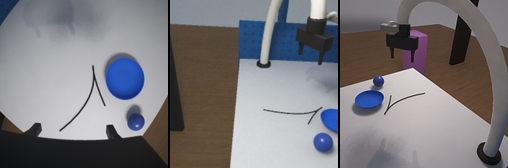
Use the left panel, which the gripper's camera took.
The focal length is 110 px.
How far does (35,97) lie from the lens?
398 millimetres

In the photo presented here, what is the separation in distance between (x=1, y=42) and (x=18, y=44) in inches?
4.43

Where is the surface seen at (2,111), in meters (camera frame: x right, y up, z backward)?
(-0.379, -0.126, -0.406)

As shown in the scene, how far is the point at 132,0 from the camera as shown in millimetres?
371

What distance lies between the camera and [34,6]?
0.386 meters

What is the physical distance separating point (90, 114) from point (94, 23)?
1.124ft

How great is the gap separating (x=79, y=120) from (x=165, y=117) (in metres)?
1.565

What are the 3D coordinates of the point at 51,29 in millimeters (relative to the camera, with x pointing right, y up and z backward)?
(-129, 214, -387)

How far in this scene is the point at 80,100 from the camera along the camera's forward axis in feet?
1.288

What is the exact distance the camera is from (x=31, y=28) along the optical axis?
39.0 cm

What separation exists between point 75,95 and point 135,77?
0.758 ft

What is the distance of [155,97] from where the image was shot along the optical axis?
15.09 inches

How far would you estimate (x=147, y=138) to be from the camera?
130.0 cm

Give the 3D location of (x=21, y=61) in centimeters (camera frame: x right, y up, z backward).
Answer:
(-25.3, 9.1, -39.5)

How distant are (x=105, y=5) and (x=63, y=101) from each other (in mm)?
426

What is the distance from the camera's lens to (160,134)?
1292mm

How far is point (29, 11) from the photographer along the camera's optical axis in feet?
1.270

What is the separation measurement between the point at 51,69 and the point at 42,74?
0.042 meters
